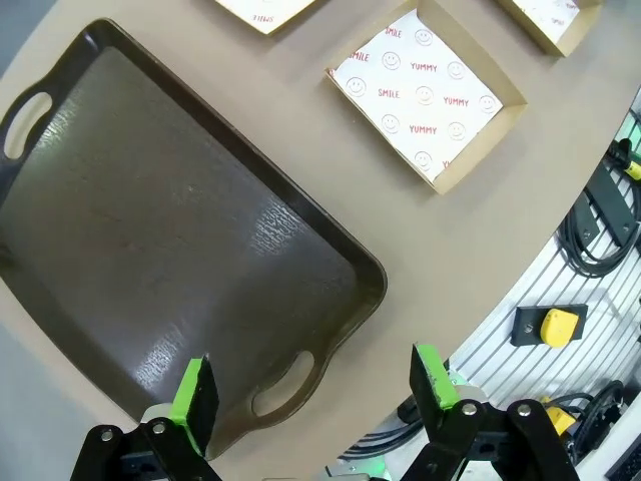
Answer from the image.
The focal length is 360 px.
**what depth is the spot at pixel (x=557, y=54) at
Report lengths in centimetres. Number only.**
28.4

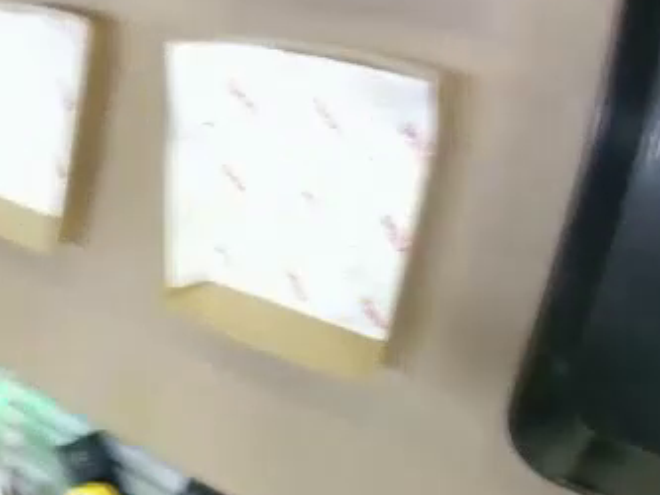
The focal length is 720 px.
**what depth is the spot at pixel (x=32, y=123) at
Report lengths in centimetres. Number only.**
43.0

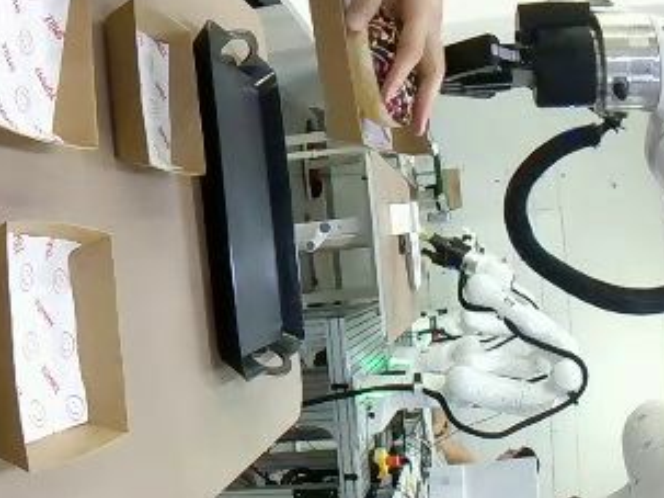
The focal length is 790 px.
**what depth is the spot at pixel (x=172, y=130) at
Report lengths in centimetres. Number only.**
74.6

